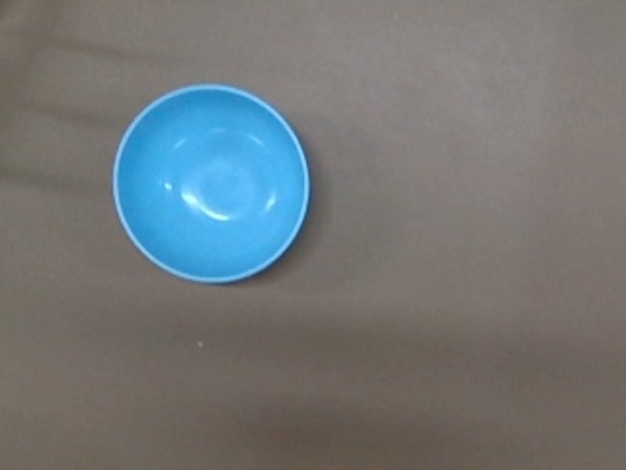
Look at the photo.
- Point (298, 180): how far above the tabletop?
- 32 millimetres
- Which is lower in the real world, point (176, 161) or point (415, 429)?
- point (415, 429)
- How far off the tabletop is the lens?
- 573 millimetres
